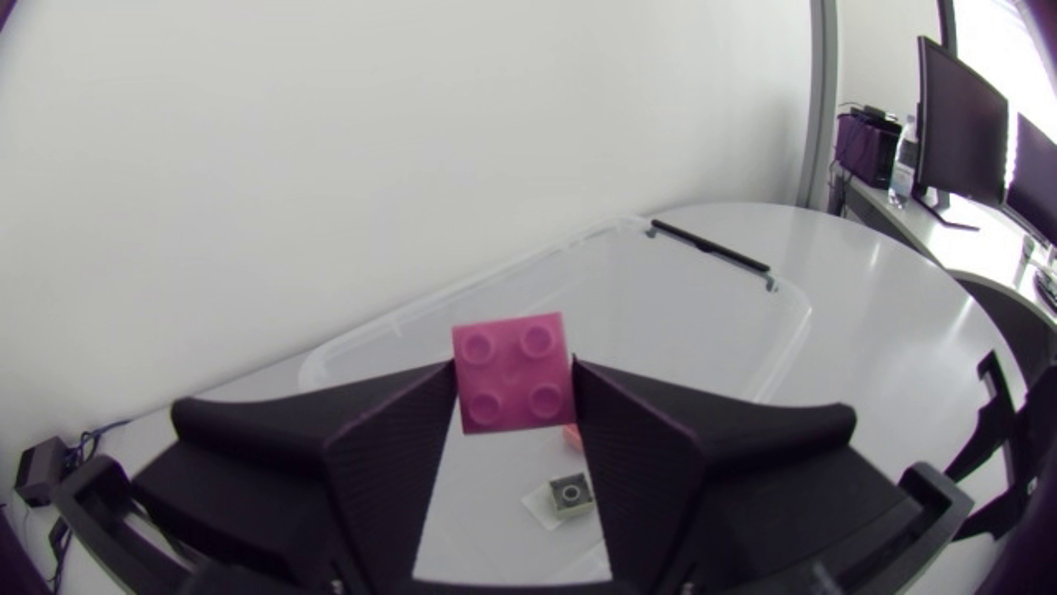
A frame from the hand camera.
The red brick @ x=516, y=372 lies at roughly 99 millimetres from the camera.
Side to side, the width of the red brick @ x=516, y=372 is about 31 millimetres.
